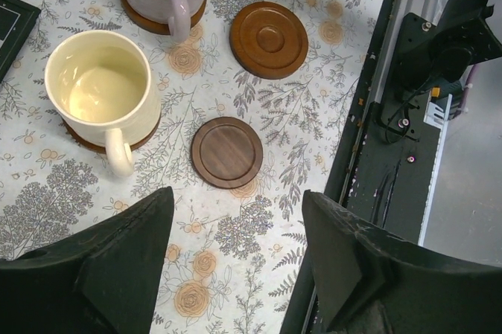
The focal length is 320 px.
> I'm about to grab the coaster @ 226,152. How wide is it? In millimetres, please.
88
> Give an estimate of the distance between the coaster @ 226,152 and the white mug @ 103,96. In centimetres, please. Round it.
15
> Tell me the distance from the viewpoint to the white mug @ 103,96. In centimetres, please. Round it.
36
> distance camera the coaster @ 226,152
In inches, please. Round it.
16
